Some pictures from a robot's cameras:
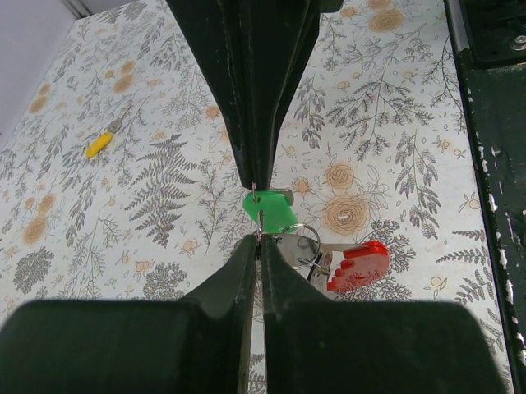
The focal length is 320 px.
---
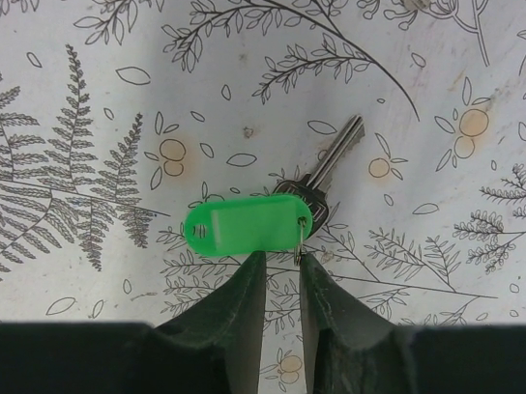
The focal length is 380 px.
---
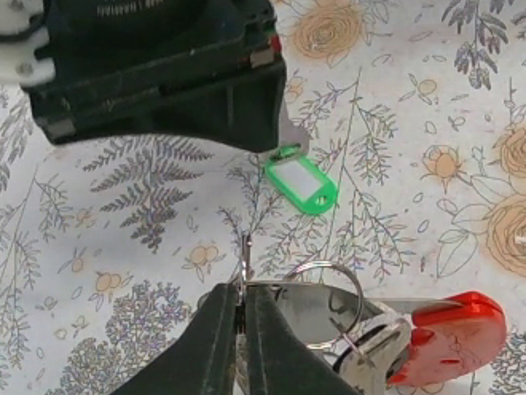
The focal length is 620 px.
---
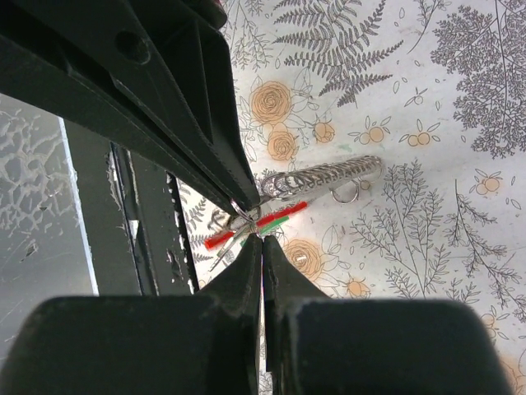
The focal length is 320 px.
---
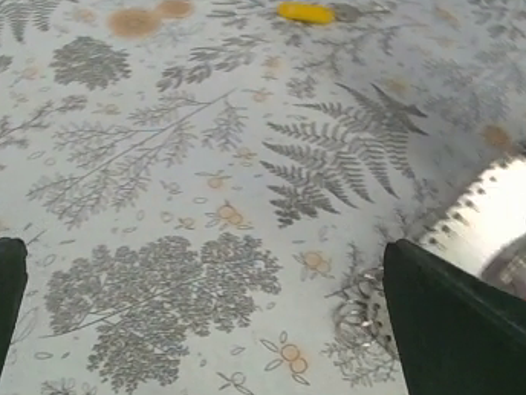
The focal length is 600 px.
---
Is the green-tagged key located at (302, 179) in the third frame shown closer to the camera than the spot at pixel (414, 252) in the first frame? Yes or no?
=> No
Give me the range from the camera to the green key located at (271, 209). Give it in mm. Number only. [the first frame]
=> 150
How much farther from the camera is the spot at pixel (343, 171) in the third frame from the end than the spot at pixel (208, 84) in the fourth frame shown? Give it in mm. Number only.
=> 179
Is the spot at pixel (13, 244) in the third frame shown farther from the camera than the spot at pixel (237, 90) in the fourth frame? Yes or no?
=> Yes
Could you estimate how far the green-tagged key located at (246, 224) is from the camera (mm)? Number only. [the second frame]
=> 140
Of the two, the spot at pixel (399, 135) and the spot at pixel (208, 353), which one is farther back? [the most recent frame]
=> spot at pixel (399, 135)
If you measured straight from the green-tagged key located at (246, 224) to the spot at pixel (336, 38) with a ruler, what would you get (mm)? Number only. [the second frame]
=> 73
